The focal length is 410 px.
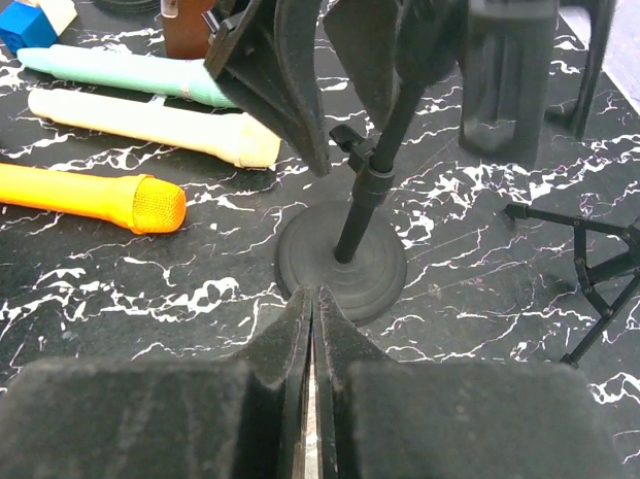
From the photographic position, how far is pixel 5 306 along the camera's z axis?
315mm

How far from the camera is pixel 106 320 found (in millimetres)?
319

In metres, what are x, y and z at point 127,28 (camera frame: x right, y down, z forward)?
(-0.217, -0.237, 0.449)

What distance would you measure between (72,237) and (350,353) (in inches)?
13.44

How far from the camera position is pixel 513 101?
0.387 feet

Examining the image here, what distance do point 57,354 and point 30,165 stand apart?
18.1cm

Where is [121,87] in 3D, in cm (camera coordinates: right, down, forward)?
(-19.9, -15.2, 40.0)

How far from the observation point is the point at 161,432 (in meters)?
0.030

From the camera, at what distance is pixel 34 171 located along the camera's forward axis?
32.9cm

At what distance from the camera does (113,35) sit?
1.451 feet

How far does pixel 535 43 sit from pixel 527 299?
307mm

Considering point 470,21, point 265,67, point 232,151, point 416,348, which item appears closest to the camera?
point 470,21

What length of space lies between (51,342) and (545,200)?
0.467 meters

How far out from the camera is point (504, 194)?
410 millimetres

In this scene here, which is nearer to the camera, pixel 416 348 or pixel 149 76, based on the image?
pixel 416 348

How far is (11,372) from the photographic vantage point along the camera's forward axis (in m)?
0.297

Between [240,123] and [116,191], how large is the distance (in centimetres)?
11.8

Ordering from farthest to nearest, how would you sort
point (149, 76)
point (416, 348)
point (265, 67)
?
point (149, 76), point (416, 348), point (265, 67)

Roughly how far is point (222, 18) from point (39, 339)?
0.906 ft

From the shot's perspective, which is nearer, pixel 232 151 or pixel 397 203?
pixel 232 151

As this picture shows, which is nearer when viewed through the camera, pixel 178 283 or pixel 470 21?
pixel 470 21

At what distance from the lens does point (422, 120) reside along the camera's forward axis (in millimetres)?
438

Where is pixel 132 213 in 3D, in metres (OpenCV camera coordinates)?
(-0.146, -0.020, 0.313)
